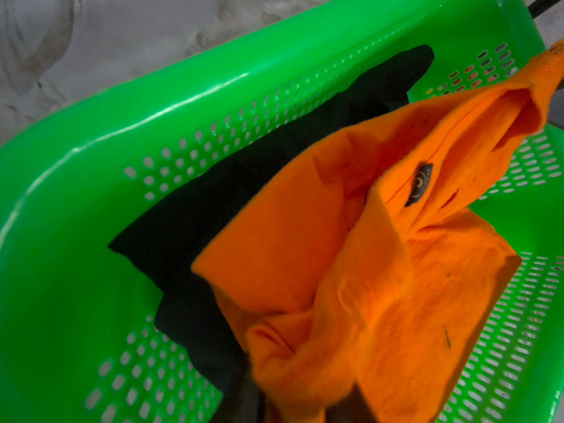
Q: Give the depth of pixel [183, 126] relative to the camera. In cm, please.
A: It's about 9.4 centimetres away.
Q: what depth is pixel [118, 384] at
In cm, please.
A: 10.0 centimetres, roughly.
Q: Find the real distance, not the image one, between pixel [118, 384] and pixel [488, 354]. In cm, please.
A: My estimate is 24.5 centimetres.
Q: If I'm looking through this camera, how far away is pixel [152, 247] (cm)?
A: 11.8 centimetres, roughly.
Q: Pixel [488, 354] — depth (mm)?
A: Depth: 173 millimetres.
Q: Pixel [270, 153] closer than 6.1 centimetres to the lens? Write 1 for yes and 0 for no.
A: 0
